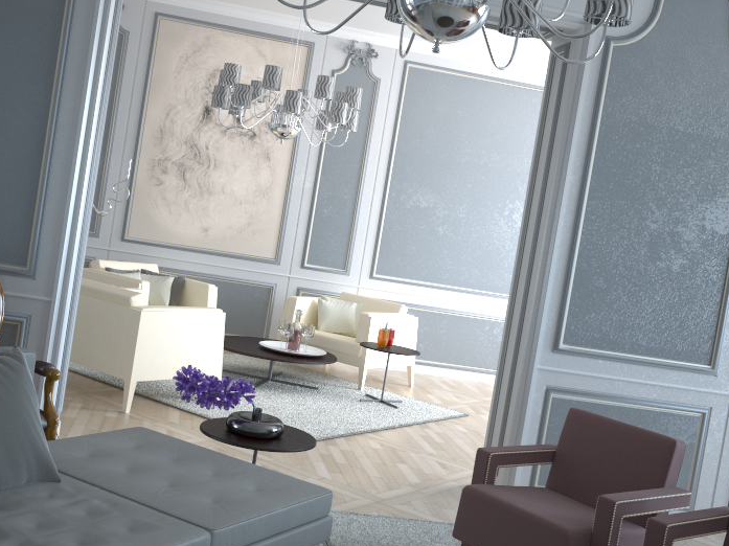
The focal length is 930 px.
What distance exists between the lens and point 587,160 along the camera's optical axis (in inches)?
165

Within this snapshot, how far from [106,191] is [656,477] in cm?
533

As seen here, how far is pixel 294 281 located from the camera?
7.67 meters

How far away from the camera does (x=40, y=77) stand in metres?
3.74

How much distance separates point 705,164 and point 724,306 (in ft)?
2.19

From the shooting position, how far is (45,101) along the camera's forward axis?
148 inches

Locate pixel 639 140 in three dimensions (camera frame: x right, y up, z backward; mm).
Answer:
(1250, 602, -4244)

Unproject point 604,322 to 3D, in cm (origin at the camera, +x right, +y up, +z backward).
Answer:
(110, -23, -428)

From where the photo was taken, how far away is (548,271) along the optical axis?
166 inches

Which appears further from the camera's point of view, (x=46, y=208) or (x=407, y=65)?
(x=407, y=65)

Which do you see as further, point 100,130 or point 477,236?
point 477,236

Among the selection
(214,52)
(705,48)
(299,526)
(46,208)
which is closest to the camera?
(299,526)

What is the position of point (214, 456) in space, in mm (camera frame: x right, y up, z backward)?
(-477, -585, -2956)

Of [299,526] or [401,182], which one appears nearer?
[299,526]

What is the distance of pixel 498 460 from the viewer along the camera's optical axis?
3.27 meters

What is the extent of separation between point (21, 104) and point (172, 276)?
3341 mm

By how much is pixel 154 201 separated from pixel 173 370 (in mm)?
2633

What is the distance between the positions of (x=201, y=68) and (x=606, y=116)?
4.10 meters

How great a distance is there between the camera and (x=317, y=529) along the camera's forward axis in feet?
8.98

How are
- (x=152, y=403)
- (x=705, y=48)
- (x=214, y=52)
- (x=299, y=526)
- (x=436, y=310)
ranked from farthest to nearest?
(x=436, y=310) > (x=214, y=52) > (x=152, y=403) > (x=705, y=48) > (x=299, y=526)

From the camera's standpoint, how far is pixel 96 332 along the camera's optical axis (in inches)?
199

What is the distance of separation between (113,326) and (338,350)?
211 centimetres

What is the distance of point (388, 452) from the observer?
4962 mm
